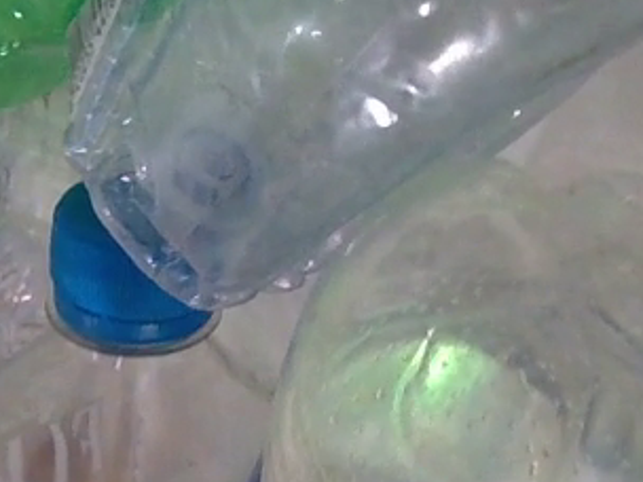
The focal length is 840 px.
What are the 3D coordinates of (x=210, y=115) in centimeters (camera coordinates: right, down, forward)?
(-1.6, -1.8, 12.3)

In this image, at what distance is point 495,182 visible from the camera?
0.388 feet

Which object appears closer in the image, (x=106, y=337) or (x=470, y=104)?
(x=470, y=104)

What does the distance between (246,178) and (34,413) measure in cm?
10.2

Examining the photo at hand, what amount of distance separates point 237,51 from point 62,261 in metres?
0.053

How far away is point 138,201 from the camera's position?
132 millimetres

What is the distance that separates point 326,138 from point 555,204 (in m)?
0.034

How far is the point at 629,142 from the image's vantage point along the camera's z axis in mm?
115

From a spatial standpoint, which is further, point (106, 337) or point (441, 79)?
point (106, 337)

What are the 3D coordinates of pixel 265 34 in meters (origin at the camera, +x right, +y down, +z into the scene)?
(-0.008, -0.029, 0.118)

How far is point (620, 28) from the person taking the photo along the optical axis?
107 millimetres

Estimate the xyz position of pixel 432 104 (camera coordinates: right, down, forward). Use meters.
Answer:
(0.016, -0.019, 0.115)

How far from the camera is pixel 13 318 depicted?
203 millimetres

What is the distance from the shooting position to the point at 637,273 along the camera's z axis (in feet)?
0.357

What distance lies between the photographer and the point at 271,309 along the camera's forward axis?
181mm

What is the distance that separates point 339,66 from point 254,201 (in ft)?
0.080

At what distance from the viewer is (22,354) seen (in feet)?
0.665

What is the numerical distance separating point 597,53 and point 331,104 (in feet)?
0.123

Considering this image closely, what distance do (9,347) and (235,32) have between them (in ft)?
0.377

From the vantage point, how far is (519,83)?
11.2 cm
